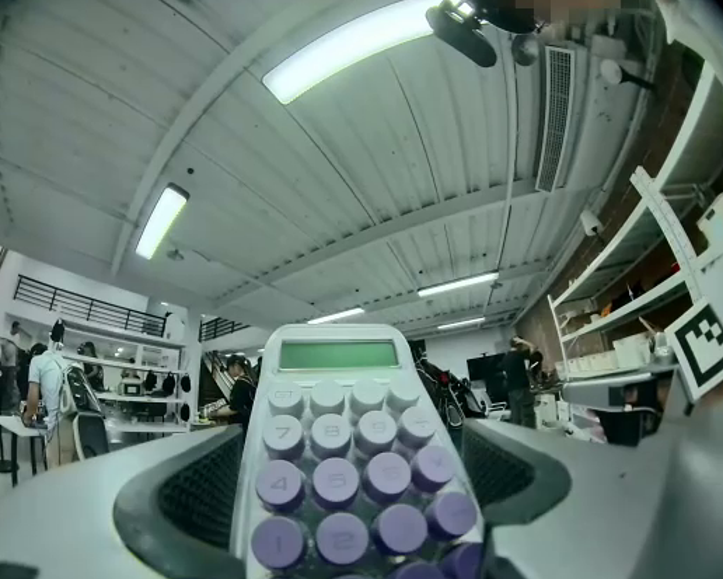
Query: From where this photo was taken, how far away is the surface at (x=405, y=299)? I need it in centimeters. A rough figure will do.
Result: The camera is 418 centimeters from the surface at (x=405, y=299).
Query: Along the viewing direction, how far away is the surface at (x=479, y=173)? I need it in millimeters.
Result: I'd say 1786 millimeters.
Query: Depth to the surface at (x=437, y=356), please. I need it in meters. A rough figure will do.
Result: Roughly 5.25 meters from the viewpoint.
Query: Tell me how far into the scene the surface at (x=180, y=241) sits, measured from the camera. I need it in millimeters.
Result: Around 2151 millimeters.
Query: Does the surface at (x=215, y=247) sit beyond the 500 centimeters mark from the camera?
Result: no
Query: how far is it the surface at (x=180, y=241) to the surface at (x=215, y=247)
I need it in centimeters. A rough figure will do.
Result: Around 46 centimeters, point to point.
